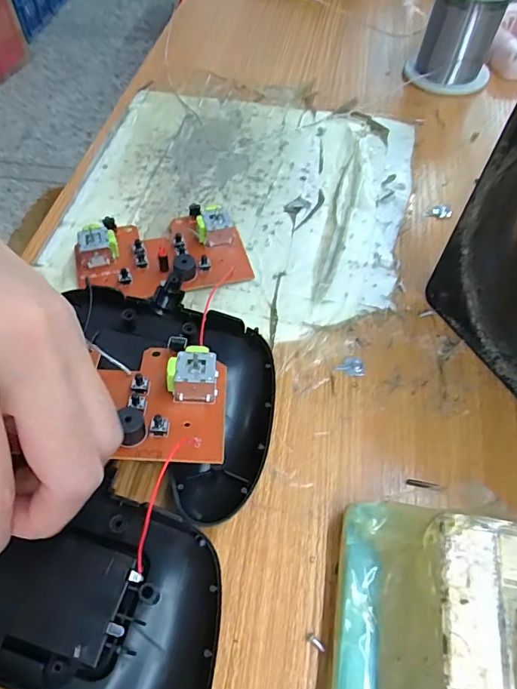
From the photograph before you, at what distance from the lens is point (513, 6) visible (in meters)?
0.422

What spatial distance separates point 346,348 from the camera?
0.760ft

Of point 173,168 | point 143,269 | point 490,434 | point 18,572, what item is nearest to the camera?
point 18,572

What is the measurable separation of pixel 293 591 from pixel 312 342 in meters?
0.113

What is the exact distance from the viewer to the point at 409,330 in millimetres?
239

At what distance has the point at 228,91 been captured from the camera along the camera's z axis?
36.8cm

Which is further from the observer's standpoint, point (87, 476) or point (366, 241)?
point (366, 241)

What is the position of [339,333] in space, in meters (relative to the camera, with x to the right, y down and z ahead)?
(0.039, -0.005, 0.234)

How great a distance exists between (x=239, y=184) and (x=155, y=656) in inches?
10.12

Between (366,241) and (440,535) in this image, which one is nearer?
(440,535)

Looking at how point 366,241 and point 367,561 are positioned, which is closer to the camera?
point 367,561

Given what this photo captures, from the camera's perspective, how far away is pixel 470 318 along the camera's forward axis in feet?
0.757

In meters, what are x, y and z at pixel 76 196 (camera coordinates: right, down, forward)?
(-0.113, -0.091, 0.285)

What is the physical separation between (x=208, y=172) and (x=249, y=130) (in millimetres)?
53

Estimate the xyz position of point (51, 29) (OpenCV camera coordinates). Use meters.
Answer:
(-0.883, -1.330, 2.004)

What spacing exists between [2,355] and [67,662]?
0.106m

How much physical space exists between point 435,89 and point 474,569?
0.355 m

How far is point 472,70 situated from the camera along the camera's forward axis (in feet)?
1.243

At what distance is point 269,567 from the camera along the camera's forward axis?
0.556 feet

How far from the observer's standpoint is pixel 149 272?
0.248m

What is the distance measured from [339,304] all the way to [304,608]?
14.4cm

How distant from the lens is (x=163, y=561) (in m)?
0.162

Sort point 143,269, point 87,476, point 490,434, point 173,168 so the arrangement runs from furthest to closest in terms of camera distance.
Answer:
point 173,168 → point 143,269 → point 490,434 → point 87,476
